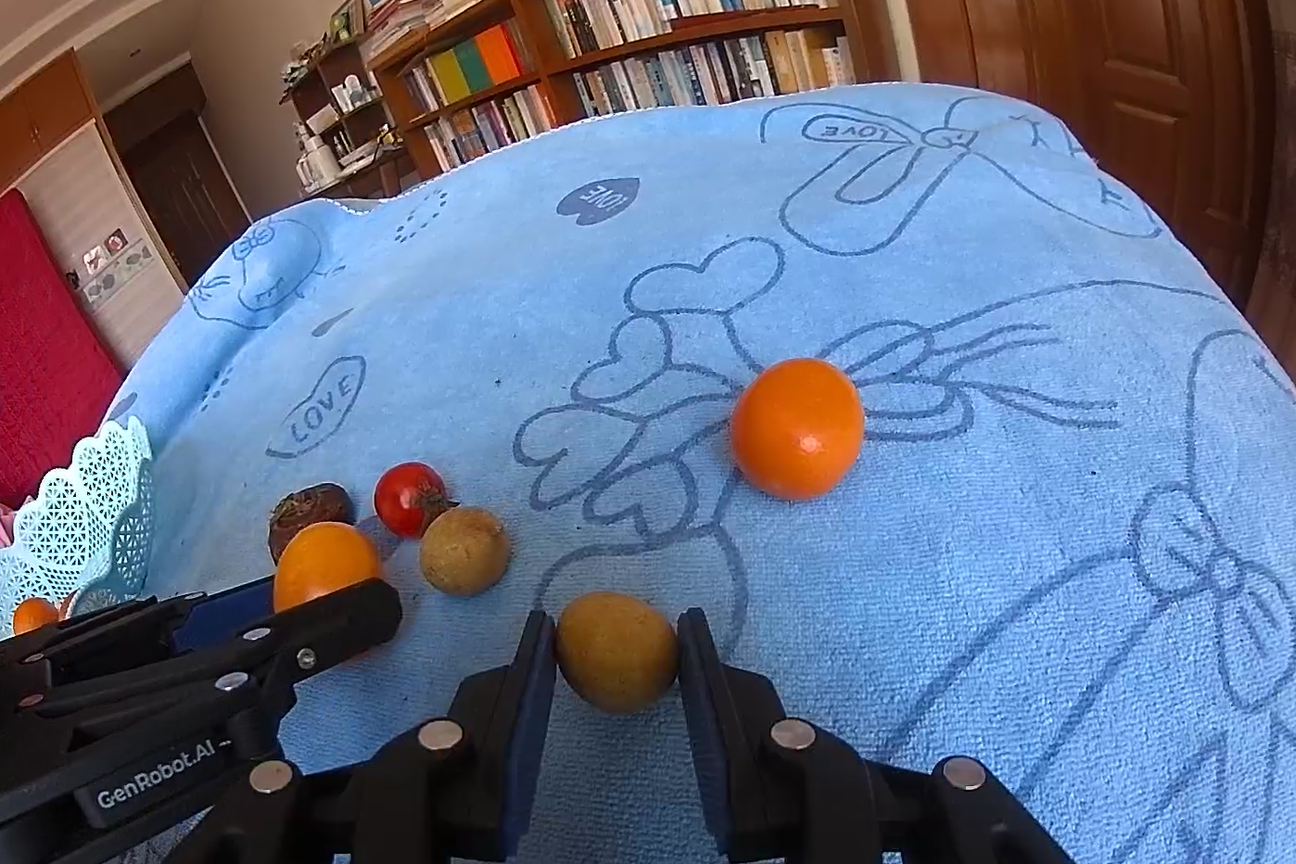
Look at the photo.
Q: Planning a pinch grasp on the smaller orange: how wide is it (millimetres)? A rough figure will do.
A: 36 mm
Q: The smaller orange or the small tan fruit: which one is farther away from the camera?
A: The smaller orange
